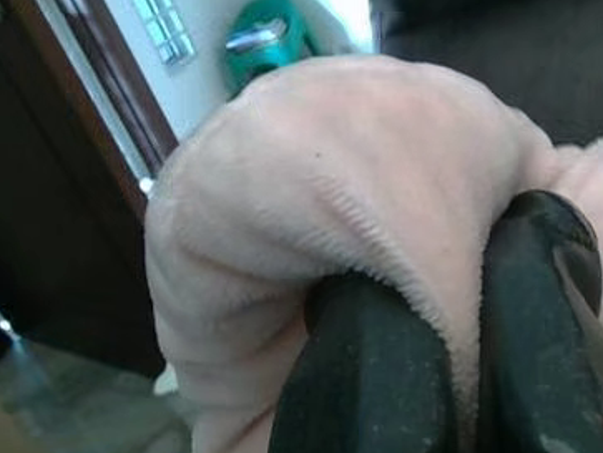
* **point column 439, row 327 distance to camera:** 6.3 centimeters
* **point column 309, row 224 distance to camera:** 7.1 centimeters
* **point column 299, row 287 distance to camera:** 8.3 centimeters
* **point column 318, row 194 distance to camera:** 7.0 centimeters
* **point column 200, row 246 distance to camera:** 8.4 centimeters
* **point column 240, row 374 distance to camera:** 10.6 centimeters
